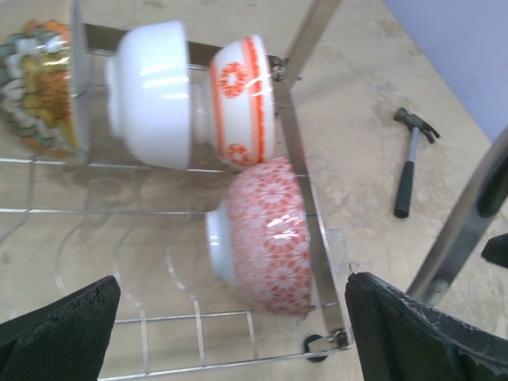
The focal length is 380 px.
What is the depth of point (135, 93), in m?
0.249
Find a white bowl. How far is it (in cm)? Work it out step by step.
Pixel: (147, 71)
Edges: (145, 26), (152, 164)
Size in the image = sqrt((152 - 145)**2 + (164 - 26)**2) = 138 px
Actual size ~ 9.5 cm
Distance = focal length * actual size / size in the image = 380 * 9.5 / 138 = 26.2 cm
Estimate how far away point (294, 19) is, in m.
0.540
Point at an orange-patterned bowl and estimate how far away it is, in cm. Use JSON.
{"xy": [27, 58], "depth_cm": 22.0}
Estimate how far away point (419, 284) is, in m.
0.209
